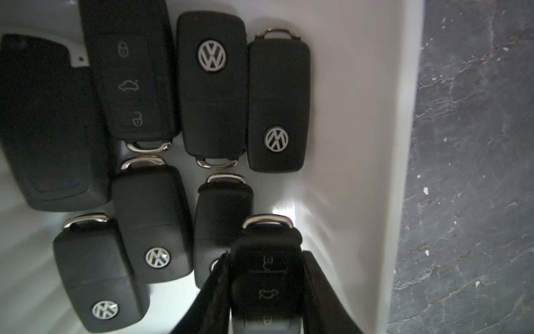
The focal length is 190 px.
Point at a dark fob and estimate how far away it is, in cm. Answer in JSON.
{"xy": [279, 57], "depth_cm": 8.8}
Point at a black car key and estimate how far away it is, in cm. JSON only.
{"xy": [210, 32], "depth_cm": 8.0}
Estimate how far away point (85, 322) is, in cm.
10.2
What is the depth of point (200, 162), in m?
0.098
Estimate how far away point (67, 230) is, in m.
0.094
